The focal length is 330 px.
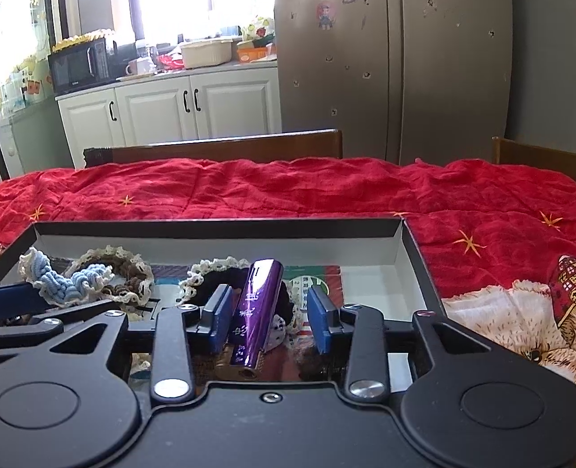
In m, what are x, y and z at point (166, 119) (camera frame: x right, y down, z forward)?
(-0.626, -0.590, 1.573)

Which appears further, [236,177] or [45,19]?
[45,19]

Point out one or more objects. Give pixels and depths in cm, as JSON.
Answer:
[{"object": "purple tube", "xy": [254, 308], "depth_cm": 13.3}]

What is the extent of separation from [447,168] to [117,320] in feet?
1.309

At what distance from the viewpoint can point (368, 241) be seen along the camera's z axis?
9.09 inches

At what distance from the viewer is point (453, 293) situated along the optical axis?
0.211 meters

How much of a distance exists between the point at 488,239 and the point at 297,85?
101.7 cm

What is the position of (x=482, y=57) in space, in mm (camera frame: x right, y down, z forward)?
(740, -638, 955)

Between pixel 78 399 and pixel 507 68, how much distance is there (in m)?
1.436

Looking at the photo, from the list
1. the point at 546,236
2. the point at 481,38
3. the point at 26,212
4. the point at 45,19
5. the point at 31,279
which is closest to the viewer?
the point at 31,279

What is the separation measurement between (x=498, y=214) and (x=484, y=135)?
1.074m

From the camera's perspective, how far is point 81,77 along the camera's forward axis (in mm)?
1462

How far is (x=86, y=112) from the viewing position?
1.562 meters

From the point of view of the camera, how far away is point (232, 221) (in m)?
0.235

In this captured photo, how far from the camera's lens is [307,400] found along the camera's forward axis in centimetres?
5.6

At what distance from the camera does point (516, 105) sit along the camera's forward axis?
3.443 feet

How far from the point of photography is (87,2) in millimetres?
1501

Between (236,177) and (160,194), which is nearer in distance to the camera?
(160,194)
